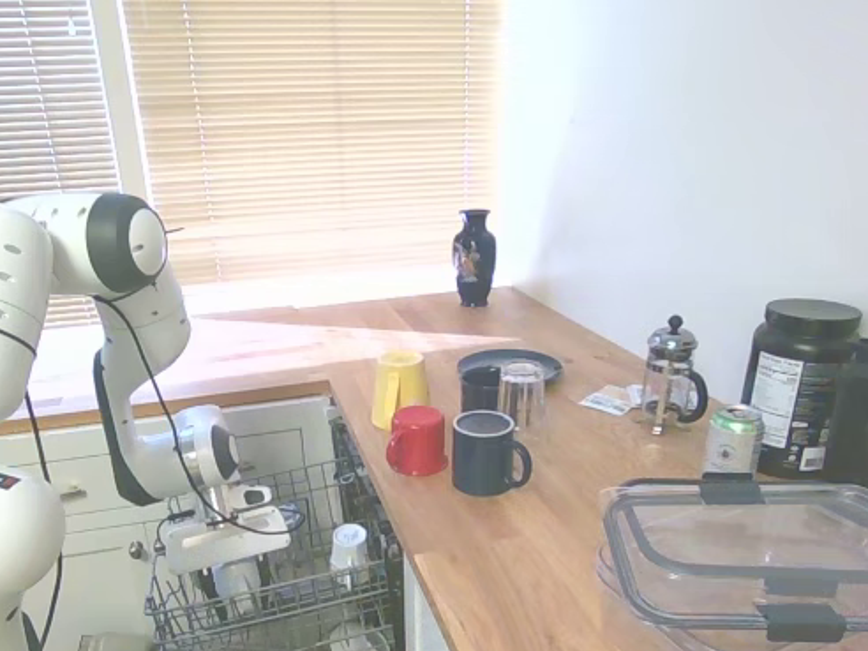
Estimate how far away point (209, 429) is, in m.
1.017
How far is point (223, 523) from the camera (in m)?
1.101
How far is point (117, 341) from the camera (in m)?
0.864
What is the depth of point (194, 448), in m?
0.999
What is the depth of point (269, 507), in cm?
111.6
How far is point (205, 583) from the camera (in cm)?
111.3
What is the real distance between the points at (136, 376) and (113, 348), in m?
0.046
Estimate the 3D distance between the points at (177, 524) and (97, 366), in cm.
32.5
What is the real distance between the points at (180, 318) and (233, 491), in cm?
33.4
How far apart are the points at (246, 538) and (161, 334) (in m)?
0.403
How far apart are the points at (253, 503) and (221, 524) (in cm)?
6.3
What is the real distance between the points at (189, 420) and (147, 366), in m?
0.190
